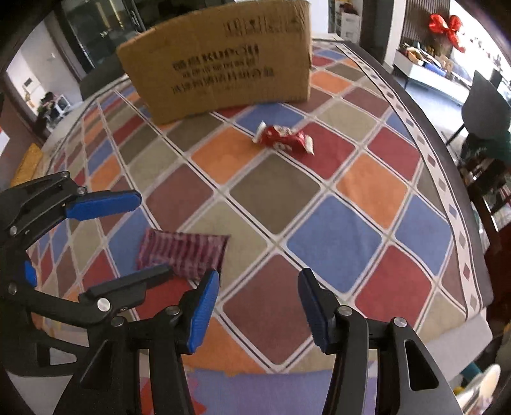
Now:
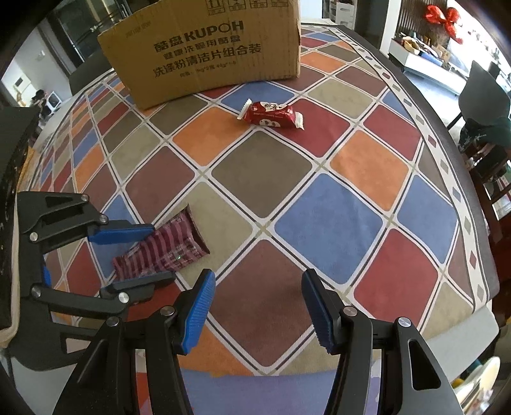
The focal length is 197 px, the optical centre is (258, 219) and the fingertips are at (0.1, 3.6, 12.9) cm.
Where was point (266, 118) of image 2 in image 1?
[280, 142]
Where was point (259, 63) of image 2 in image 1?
[272, 86]
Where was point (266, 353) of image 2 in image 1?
[278, 353]
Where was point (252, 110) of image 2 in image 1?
[267, 135]
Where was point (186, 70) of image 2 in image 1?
[203, 89]
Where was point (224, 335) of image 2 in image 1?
[242, 338]
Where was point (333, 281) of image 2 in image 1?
[336, 290]
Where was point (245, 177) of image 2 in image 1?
[260, 197]
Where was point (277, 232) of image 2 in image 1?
[289, 248]
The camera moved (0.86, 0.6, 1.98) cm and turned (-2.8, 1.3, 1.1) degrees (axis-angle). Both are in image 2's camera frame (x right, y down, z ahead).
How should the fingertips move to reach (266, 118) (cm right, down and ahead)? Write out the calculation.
Match in image 1: (280, 142)
Lens distortion: too large to triangulate
Estimated depth: about 16.8 cm
Right of the camera: about 0.8 cm
Down from the camera: about -9.5 cm
From the fingertips = (right, down, depth) - fingertips = (0.8, -9.5, 16.8) - (0.1, 3.6, 12.9) = (0.7, -13.1, 3.9) cm
Would closing now pinch that exact spot? no
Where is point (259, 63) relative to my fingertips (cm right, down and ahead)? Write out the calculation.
Match in image 1: (272, 86)
Lens distortion: too large to triangulate
Estimated depth: about 18.0 cm
Right of the camera: about 0.1 cm
Down from the camera: about -18.6 cm
From the fingertips = (right, down, depth) - fingertips = (0.1, -18.6, 18.0) - (0.1, 3.6, 12.9) = (0.0, -22.2, 5.1) cm
Would closing now pinch that exact spot? no
